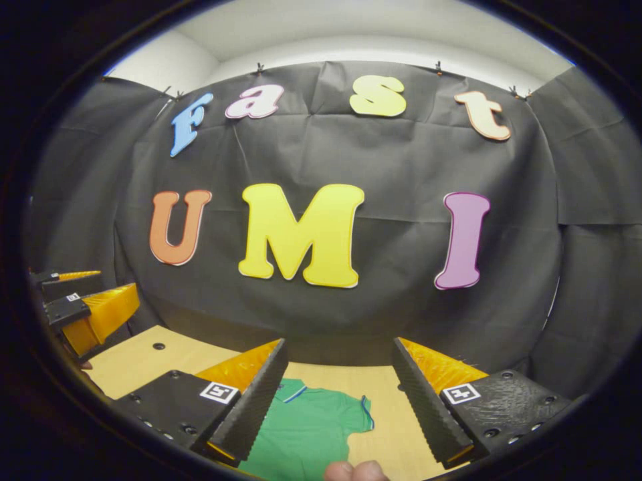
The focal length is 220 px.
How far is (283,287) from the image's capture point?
58.5 cm

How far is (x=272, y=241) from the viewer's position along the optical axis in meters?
0.591

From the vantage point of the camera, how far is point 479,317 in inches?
19.38

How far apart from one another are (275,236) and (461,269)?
1.744ft

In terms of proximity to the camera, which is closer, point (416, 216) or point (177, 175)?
point (416, 216)

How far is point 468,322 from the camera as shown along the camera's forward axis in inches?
19.90

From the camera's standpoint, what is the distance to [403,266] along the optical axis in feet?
1.733

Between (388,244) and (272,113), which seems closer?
(388,244)

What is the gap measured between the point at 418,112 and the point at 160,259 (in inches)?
42.71

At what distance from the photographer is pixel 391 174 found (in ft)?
1.798

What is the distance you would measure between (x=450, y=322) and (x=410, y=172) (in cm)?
53.1

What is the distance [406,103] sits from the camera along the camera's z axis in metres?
0.537

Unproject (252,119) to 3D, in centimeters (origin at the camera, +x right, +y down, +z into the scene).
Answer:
(-25.8, -49.2, 62.0)

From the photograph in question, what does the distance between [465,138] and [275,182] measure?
0.632m

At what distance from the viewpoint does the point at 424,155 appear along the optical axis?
53.2cm

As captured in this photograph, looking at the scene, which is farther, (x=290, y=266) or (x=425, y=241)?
(x=290, y=266)

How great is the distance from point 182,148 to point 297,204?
560mm

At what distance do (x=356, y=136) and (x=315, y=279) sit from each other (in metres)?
0.492

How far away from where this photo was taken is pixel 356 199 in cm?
55.9

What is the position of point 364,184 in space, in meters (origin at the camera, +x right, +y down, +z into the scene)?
(0.116, -0.177, 0.560)

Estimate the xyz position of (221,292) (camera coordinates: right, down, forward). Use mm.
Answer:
(-323, 185, 610)
